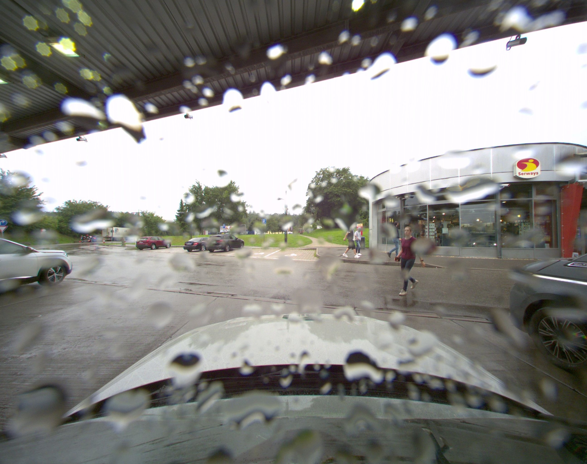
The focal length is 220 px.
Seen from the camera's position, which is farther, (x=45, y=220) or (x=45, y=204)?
(x=45, y=220)

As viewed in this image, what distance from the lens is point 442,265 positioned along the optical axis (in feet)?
30.8

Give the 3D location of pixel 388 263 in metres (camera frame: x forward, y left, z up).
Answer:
(9.97, -4.10, -1.47)

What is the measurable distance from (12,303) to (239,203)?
48632 millimetres

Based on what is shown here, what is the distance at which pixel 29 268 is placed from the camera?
6.06 meters

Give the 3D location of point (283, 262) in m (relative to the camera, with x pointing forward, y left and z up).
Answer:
(11.60, 0.73, -1.66)

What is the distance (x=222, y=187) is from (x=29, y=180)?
113ft

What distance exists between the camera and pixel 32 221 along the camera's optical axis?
1700 inches

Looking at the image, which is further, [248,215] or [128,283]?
[248,215]

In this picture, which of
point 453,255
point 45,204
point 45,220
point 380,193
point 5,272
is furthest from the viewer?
point 45,220

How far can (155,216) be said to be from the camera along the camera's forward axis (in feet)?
238

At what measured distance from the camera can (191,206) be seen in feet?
166

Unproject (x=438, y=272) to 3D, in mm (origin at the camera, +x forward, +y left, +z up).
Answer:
(8112, -5188, -1524)

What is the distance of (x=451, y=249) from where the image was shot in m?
11.9

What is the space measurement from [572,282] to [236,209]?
56.8 meters

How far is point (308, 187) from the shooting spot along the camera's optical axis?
153ft

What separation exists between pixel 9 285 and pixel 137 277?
9.06ft

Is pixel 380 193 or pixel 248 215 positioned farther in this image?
pixel 248 215

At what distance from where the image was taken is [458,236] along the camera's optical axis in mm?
12068

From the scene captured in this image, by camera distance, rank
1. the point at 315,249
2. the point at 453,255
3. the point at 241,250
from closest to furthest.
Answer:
1. the point at 453,255
2. the point at 315,249
3. the point at 241,250

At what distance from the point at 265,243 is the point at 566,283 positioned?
1044 inches

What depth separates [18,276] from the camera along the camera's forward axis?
5794mm

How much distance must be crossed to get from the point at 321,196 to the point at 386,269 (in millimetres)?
33677
